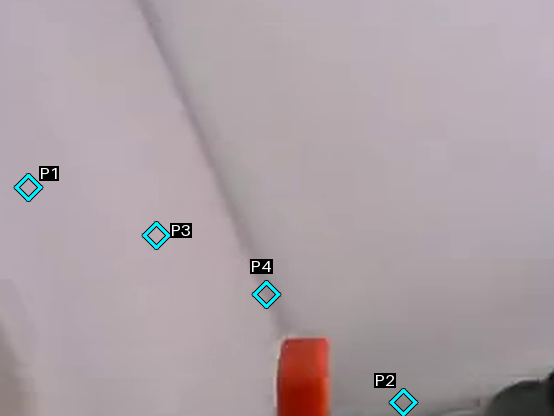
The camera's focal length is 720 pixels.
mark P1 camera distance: 61.3 centimeters.
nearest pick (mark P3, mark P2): Mark P3.
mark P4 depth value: 101.9 centimeters.
